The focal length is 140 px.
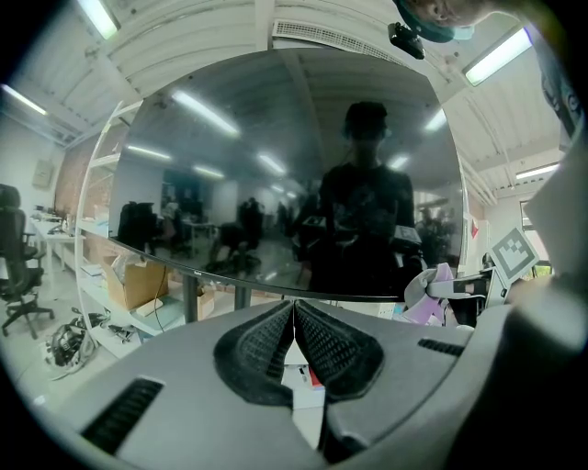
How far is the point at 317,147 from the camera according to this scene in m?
0.236

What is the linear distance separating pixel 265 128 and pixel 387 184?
0.269m

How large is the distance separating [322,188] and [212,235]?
250 mm

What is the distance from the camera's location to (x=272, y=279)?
27.3 centimetres

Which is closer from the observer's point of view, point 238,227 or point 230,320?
point 230,320

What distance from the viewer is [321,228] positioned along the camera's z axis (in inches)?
9.70

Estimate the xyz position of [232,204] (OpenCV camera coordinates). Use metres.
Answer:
(-0.122, -0.056, 0.266)

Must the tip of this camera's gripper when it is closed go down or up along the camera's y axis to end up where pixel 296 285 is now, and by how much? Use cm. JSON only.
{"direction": "down", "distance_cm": 5.6}

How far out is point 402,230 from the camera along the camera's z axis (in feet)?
0.783

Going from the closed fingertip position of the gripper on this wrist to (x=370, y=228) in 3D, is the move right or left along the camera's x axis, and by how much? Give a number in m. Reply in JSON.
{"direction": "right", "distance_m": 0.135}

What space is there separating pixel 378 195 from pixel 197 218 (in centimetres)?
37.9

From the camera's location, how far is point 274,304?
96mm

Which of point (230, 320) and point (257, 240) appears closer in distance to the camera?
point (230, 320)

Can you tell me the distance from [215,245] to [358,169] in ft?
1.082

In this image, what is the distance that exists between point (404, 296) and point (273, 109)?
495 millimetres

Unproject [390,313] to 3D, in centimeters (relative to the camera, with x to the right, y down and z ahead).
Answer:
(50.1, 42.5, 57.1)

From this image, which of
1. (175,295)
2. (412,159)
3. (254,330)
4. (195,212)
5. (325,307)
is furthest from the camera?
(175,295)

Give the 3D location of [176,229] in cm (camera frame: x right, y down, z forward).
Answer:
(-29.9, -0.5, 29.6)

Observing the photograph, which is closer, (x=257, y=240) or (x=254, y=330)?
(x=254, y=330)

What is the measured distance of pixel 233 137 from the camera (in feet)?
0.836

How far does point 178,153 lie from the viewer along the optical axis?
0.912 ft

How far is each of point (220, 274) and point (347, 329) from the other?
0.298 meters

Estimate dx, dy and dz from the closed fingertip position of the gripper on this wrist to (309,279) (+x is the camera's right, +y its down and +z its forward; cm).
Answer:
(2.4, 4.1, 15.5)

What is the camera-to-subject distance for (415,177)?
21.8 centimetres

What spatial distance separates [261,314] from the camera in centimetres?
7.9

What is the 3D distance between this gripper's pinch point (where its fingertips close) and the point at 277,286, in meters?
0.177

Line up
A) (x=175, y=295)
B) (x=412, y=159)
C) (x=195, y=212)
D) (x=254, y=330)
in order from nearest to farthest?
(x=254, y=330) < (x=412, y=159) < (x=195, y=212) < (x=175, y=295)
